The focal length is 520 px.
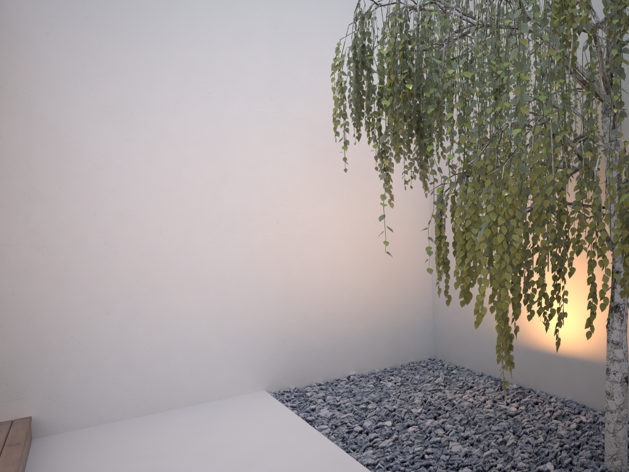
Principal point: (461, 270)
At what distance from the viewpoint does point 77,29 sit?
302 cm

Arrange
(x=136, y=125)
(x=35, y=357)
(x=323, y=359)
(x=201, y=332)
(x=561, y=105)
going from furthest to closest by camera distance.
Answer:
(x=323, y=359) > (x=201, y=332) > (x=136, y=125) > (x=35, y=357) > (x=561, y=105)

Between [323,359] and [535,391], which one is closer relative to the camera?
[535,391]

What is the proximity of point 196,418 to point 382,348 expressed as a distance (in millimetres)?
1506

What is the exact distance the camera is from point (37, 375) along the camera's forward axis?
299cm

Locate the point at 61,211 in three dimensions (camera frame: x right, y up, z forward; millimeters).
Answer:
(-2334, 350, 3019)

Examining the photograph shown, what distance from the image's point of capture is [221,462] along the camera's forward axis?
2574 mm

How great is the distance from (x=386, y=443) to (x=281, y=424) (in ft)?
2.37

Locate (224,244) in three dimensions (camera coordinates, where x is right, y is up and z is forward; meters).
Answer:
(-1.62, 0.18, 3.55)

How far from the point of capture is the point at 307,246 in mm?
3902

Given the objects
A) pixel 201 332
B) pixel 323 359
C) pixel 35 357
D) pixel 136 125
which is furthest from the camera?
pixel 323 359

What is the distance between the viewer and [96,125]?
310 centimetres

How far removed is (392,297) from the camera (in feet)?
14.3

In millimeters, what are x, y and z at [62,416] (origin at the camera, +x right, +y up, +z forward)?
(-2345, -863, 3068)

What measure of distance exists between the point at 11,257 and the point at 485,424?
2.85m

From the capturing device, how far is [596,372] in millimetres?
3169

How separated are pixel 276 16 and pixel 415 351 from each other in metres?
2.83

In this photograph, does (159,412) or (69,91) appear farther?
(159,412)

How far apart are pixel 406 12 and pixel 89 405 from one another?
2.96 metres

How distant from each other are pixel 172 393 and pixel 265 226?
1.26m

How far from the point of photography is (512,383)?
3.80 metres

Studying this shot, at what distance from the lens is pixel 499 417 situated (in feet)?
10.2

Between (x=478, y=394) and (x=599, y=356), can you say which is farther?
(x=478, y=394)
